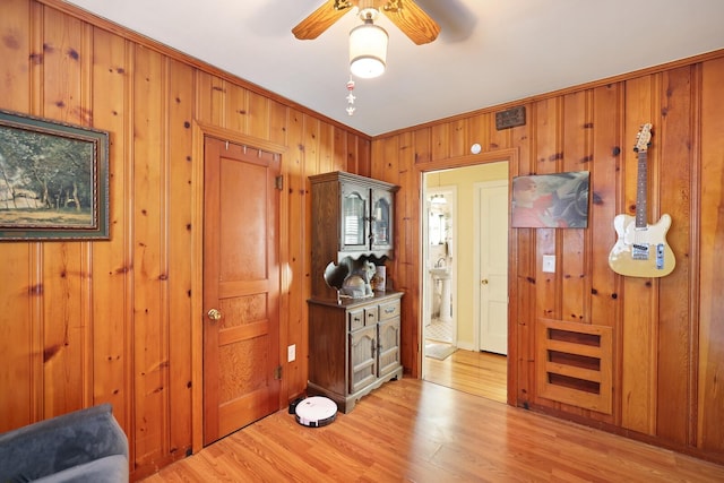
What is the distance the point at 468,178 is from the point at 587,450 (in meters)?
3.10

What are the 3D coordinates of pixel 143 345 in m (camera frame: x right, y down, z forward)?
(-1.30, 0.62, 1.97)

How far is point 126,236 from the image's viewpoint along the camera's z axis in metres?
1.89

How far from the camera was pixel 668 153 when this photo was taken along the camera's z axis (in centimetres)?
225

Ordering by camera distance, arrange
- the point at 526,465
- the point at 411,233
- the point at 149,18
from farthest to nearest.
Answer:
the point at 411,233
the point at 526,465
the point at 149,18

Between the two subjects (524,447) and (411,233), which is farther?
(411,233)

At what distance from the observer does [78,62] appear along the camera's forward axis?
1736 millimetres

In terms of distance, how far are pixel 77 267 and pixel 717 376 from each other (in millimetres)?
3817

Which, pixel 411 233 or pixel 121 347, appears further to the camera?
pixel 411 233

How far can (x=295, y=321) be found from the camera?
290cm

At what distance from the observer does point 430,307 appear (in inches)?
225

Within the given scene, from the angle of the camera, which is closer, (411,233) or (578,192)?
(578,192)

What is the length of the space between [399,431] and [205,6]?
2905 millimetres

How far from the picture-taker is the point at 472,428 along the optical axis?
98.0 inches

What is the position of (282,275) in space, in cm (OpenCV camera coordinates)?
(-67, 28, 278)

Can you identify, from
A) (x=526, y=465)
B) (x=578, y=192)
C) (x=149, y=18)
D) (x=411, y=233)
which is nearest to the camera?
(x=149, y=18)

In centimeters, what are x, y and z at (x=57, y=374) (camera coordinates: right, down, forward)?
(-154, 67, 167)

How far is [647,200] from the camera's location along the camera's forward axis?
2.30 m

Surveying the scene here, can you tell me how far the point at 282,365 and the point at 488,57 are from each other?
275 centimetres

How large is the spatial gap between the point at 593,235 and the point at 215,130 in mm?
2855

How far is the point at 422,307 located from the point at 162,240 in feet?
7.98

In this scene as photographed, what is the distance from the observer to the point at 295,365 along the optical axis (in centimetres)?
291

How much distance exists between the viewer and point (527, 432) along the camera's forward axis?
7.98ft
